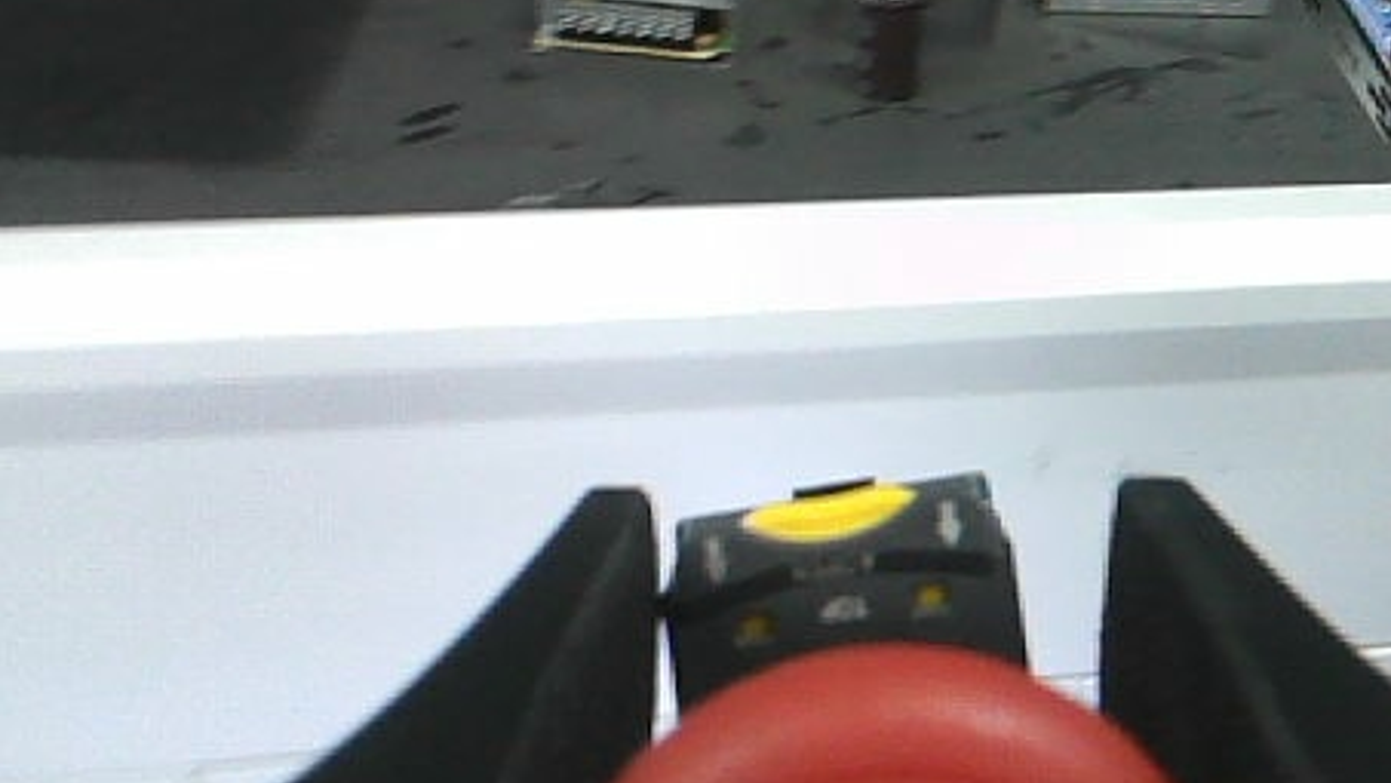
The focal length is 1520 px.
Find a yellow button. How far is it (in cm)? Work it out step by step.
Location: (827, 517)
Opposite edges: (754, 531), (911, 501)
Size in the image = √((911 − 754)² + (531 − 501)²) = 160 px
Physical size ≈ 1.3 cm
Distance = focal length × physical size / size in the image = 1520 × 1.3 / 160 = 12.3 cm
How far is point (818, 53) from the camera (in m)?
0.709
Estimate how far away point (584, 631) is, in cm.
10.1
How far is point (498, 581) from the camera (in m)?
0.548
